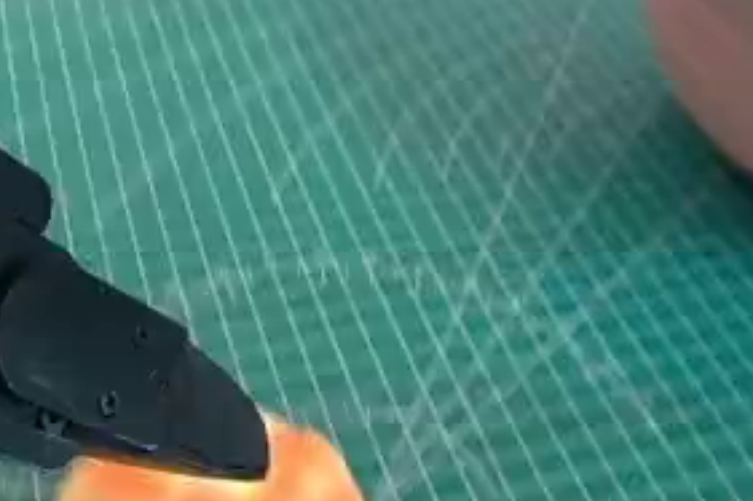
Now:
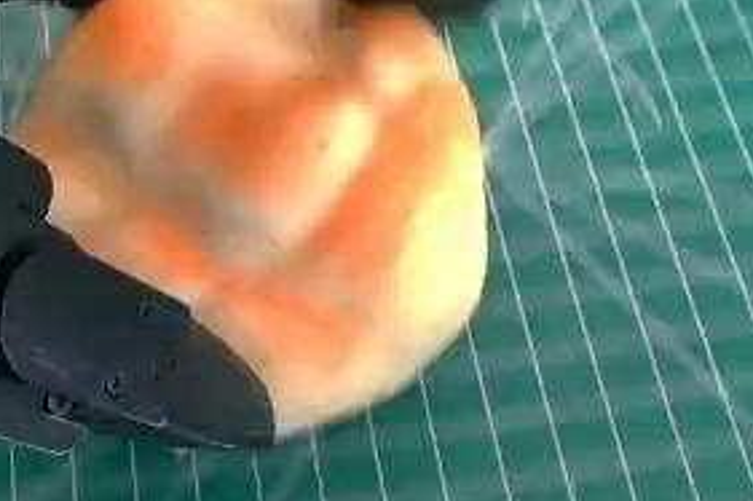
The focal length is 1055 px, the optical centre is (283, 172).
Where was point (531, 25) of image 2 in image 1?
[395, 425]
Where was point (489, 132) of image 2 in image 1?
out of view
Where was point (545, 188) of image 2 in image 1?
out of view
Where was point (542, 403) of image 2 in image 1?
out of view
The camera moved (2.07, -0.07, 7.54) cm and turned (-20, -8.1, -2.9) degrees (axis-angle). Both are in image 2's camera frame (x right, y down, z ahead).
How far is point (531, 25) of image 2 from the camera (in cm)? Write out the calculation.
In image 1: (395, 425)
Lens distortion: small
With the camera's turn undone = (395, 425) rotated by (20, 8.1, 2.9) degrees = (543, 62)
Shift in y = 62 - 25 = 37 px
Pixels from centre = 62 - 172 = -110 px
Depth = (focal length · move down - pixels from centre · move ahead) / shift = (1055 · (-0.07) - (-110) · 7.54) / 37 = (-73.85 - (-829.4)) / 37 = 755.55 / 37 = 20.4 cm
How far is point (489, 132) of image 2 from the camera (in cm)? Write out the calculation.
In image 1: out of view, so can't triangulate
Depth ≈ 19.3 cm
